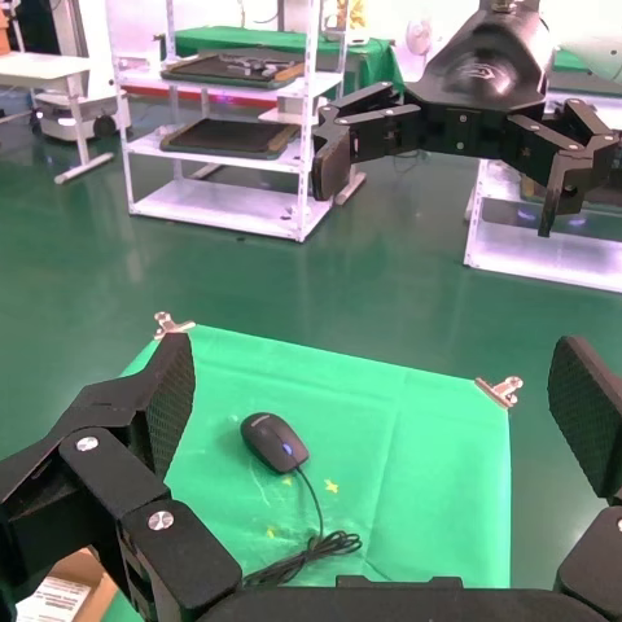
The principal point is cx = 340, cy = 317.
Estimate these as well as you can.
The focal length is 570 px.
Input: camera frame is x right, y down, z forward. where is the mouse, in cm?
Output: (-9.2, 18.4, 80.4)
